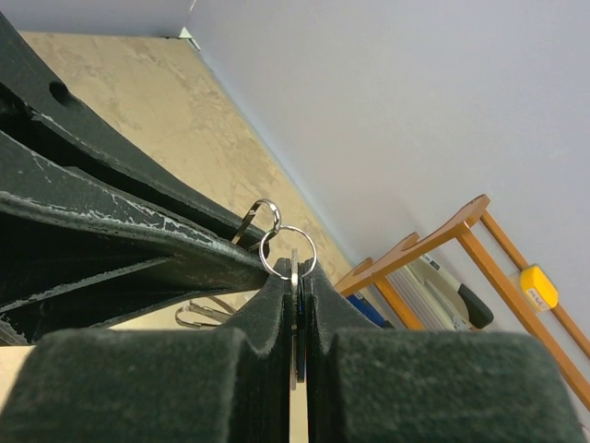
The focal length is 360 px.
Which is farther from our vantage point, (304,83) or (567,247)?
(304,83)

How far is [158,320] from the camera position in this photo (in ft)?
1.49

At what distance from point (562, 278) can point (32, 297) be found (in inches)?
25.40

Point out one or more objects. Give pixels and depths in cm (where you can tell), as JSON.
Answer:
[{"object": "keys", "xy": [295, 293], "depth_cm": 10.8}, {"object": "keyring", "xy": [288, 251]}]

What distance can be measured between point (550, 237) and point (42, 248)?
2.027 ft

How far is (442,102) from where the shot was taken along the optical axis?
55.8 centimetres

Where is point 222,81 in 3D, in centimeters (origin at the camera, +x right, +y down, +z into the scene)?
(-16.9, -31.2, 77.8)

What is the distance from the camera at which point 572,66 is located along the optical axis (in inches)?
17.96

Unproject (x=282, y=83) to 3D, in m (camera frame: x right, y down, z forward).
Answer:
(-0.037, -0.281, 0.712)

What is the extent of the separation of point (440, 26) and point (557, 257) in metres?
0.38

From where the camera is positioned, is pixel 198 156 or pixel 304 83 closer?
pixel 198 156

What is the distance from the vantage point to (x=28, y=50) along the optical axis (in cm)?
9.2

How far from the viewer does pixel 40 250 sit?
0.323 ft

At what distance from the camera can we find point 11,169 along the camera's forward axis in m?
0.08

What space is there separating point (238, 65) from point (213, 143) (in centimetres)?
20.9

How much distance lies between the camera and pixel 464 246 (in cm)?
40.4

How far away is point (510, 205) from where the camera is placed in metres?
0.55

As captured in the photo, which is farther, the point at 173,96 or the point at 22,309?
the point at 173,96
